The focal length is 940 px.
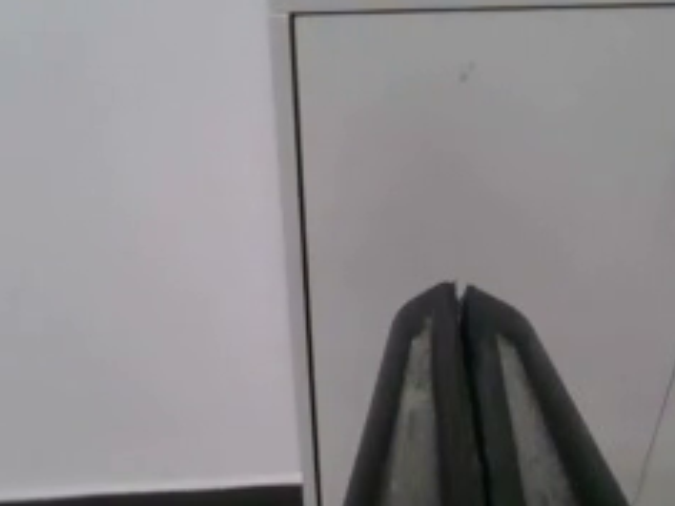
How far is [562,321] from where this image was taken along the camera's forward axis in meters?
0.547

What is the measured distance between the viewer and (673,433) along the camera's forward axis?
2.041 ft

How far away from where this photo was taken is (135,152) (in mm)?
770

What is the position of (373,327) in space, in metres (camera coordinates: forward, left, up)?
(0.531, -0.021, -0.042)

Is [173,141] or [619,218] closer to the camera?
[619,218]

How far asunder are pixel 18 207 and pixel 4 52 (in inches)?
5.24

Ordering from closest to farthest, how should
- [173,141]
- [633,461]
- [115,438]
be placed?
1. [633,461]
2. [173,141]
3. [115,438]

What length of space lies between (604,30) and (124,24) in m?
0.391

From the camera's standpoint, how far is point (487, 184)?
0.481 m

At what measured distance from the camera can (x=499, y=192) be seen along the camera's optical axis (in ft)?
1.595

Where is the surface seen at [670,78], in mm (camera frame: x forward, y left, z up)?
(455, -160, 83)

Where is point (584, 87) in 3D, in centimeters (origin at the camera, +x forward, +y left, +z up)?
(45.4, -11.9, 7.8)

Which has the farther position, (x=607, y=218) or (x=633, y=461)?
(x=633, y=461)

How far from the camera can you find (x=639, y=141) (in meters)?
0.475

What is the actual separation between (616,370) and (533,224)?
0.137 m

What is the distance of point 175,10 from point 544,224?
34.1 cm

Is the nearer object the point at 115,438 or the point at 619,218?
the point at 619,218

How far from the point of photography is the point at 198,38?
28.17 inches

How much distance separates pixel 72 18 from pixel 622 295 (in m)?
0.434

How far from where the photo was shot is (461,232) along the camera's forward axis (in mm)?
499

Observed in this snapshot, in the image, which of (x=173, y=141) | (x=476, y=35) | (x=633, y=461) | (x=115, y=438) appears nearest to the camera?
(x=476, y=35)

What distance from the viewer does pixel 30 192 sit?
0.789 meters

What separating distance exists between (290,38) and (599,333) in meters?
0.263
